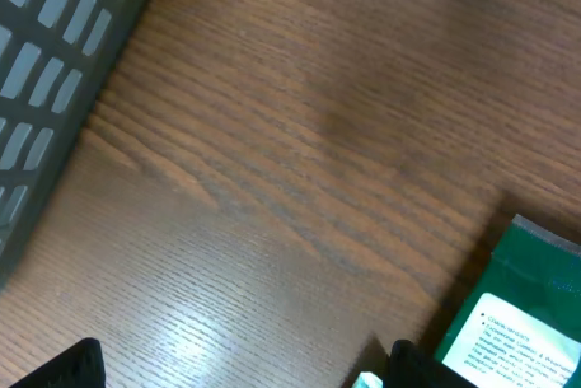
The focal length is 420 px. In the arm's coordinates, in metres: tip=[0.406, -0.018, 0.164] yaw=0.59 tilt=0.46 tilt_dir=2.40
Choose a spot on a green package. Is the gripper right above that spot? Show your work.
Green package: pixel (544, 342)
Going straight down, the gripper lands at: (271, 266)
Gap right in the picture ≈ 0.141 m
Gap up in the picture ≈ -0.030 m
Picture right, in the arm's axes = (cos(yaw), sin(yaw)) = (cos(0.59), sin(0.59)) = (0.831, 0.556)
Picture up, in the arm's axes = (-sin(yaw), cos(yaw)) = (-0.556, 0.831)
Move = gap right × picture right + gap up × picture up = 0.141 × (0.831, 0.556) + (-0.030) × (-0.556, 0.831) = (0.134, 0.053) m
Target = tip + move = (0.406, -0.018) + (0.134, 0.053) = (0.540, 0.035) m
Length of the move = √(0.134² + 0.053²) = 0.144 m
Lined up (within 0.02 m)? 0.144 ≥ 0.02, so no
